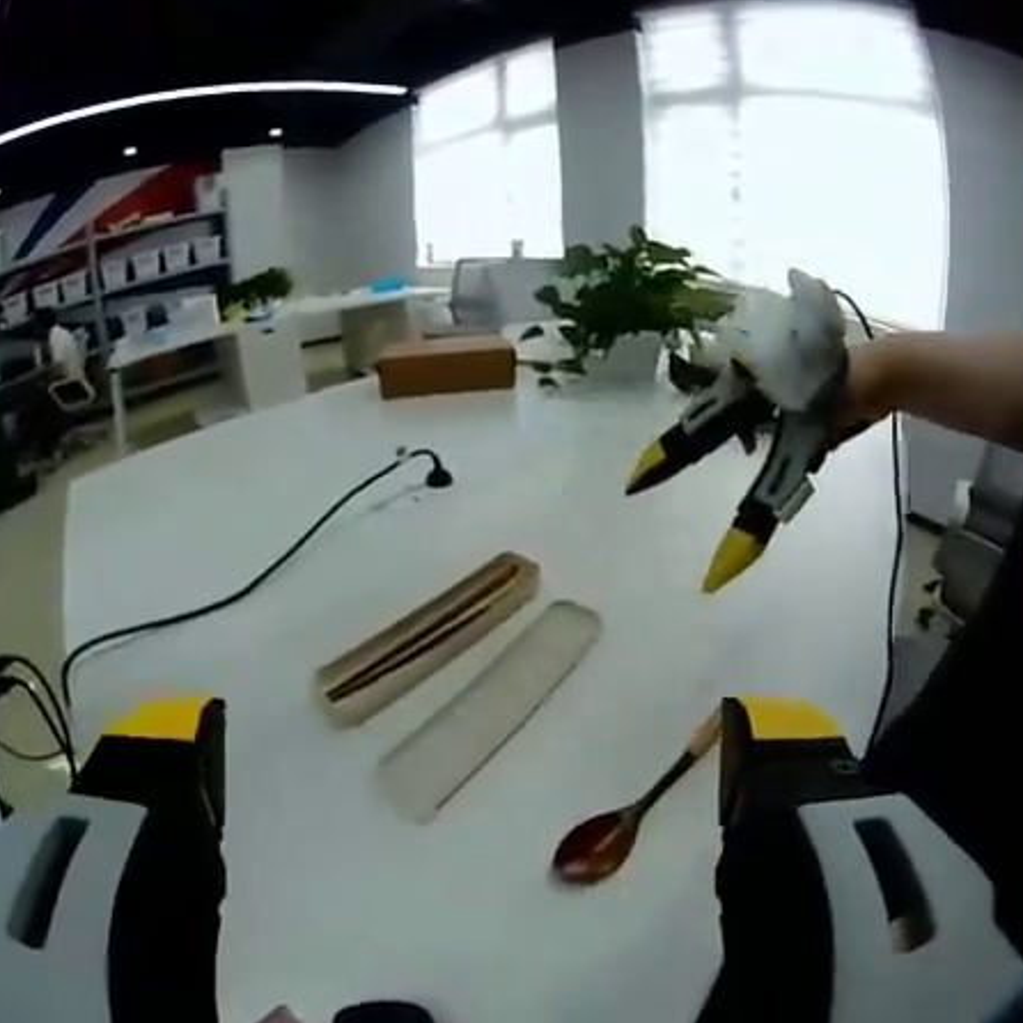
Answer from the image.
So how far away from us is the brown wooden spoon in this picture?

I'd estimate 225 mm.

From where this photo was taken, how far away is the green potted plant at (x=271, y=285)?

2931 mm or so.

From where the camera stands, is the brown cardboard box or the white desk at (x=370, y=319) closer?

The brown cardboard box, it seems.

